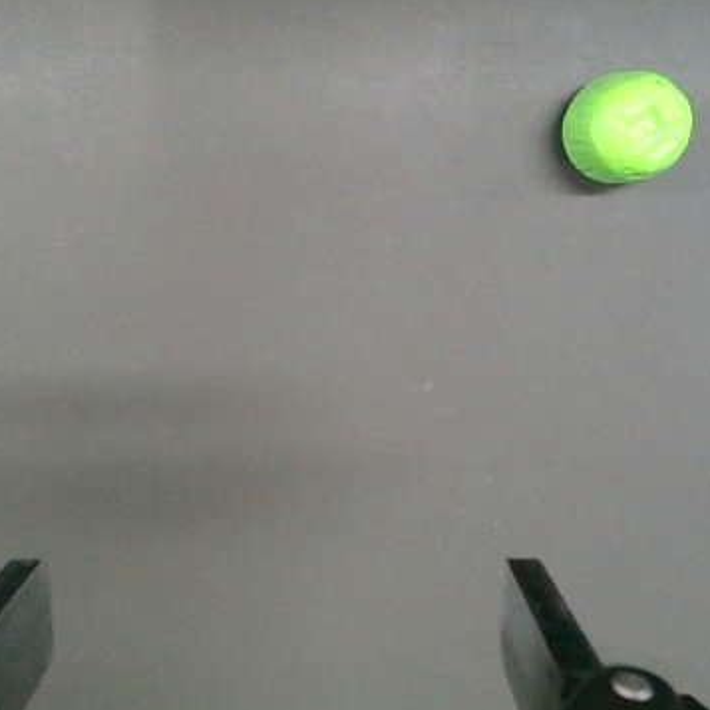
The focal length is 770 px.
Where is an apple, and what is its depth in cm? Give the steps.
Pixel: (627, 128)
Opposite edges: (621, 72), (632, 182)
Apparent span = sqrt((632 - 621)**2 + (182 - 72)**2) = 111 px
Real span ~ 6.9 cm
Depth = focal length * real span / apparent span = 770 * 6.9 / 111 = 47.9 cm
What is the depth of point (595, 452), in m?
0.580
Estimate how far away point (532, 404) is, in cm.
57.5
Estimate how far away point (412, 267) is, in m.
0.559
